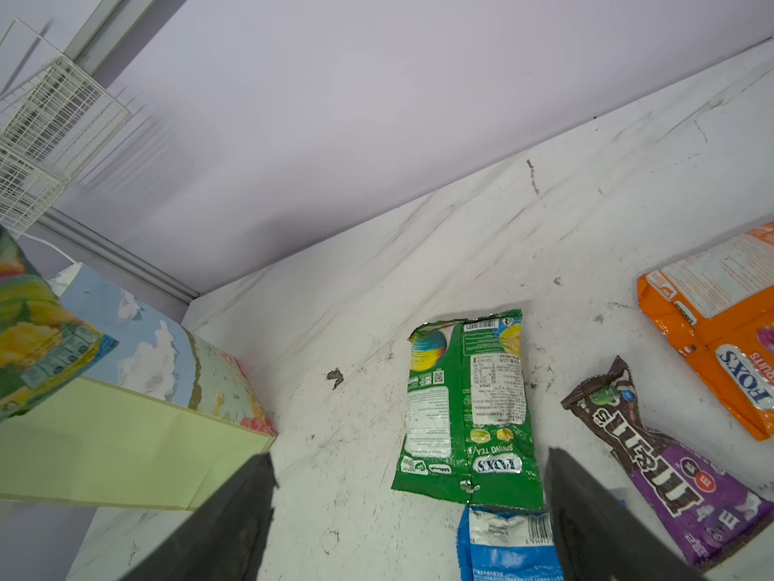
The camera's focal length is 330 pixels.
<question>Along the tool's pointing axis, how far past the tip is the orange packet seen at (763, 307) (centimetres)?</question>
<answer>Approximately 13.0 centimetres.</answer>
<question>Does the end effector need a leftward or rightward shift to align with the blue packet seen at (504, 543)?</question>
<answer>Right.</answer>
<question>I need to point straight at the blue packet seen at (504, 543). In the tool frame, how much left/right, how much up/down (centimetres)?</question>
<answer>7.8 centimetres right, then 18.9 centimetres down.</answer>
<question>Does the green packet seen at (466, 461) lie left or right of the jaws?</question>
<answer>Right.</answer>
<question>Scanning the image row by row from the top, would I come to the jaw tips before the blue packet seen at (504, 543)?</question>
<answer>Yes.</answer>
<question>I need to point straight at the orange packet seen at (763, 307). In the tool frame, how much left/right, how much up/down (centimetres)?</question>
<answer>25.2 centimetres right, then 3.0 centimetres down.</answer>
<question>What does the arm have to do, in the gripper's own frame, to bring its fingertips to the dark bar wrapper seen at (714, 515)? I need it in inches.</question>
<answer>7.6 inches right, then 4.9 inches down, then 2.2 inches forward.</answer>
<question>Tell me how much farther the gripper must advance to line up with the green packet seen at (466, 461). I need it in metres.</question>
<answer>Approximately 0.127 metres.</answer>
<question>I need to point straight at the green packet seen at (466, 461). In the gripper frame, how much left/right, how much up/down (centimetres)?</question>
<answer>5.7 centimetres right, then 17.4 centimetres down.</answer>
